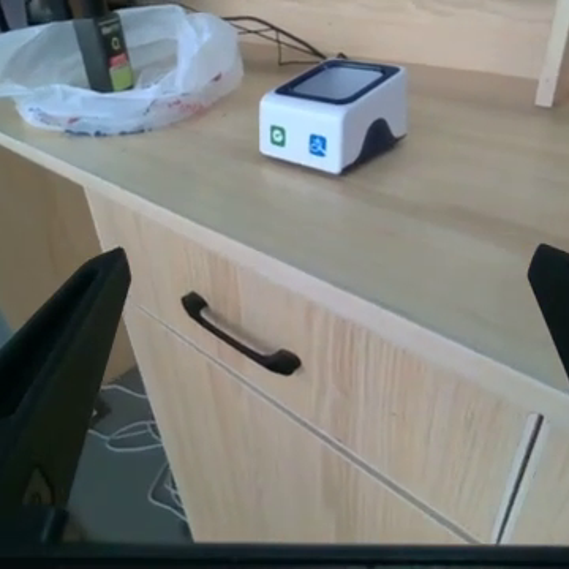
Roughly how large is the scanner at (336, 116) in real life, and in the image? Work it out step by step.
Actual size ≈ 13.6 cm
Edges: (259, 107), (406, 125)
Size in the image = √((406 - 259)² + (125 - 107)²) = 148 px
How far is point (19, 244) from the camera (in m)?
1.24
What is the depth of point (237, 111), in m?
0.61
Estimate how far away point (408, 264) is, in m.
0.33
